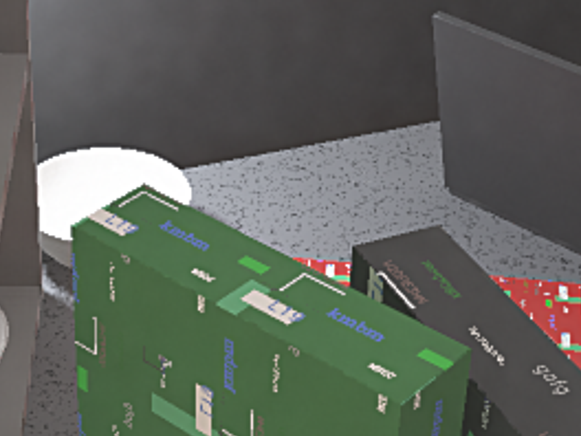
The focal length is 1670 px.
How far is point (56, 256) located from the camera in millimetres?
1346

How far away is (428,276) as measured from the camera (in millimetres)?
933

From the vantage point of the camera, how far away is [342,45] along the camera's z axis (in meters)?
1.542

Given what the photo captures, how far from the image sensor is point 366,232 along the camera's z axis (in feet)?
4.748

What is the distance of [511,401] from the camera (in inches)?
33.32

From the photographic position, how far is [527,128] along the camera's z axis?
137.5 centimetres

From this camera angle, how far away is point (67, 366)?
50.28 inches

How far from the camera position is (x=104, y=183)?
1.441 meters

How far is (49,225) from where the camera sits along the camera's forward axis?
1408 mm
